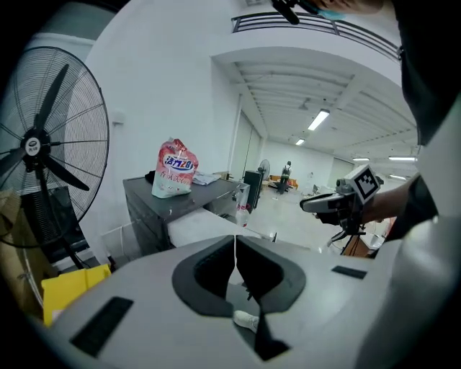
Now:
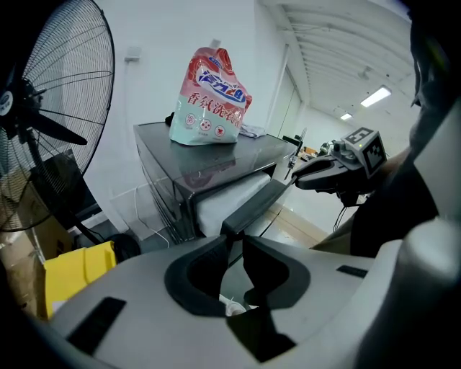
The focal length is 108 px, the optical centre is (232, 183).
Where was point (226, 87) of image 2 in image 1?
[180, 162]
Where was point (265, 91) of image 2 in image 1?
[224, 138]
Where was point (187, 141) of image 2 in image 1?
[162, 196]
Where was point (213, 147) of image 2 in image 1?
[176, 197]
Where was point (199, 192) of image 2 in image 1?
[167, 218]
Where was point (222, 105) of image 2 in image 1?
[178, 175]
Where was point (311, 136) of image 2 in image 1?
[274, 165]
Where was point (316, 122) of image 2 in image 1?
[276, 152]
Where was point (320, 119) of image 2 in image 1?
[279, 149]
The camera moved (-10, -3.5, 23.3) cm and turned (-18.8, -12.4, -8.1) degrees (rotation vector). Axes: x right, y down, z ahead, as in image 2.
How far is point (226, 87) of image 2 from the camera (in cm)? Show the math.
Same point in image 1: (180, 162)
Lens distortion: too large to triangulate
Depth ≈ 22.4 cm
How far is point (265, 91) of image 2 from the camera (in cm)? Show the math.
Same point in image 1: (224, 138)
Lens distortion: too large to triangulate
Depth ≈ 130.2 cm
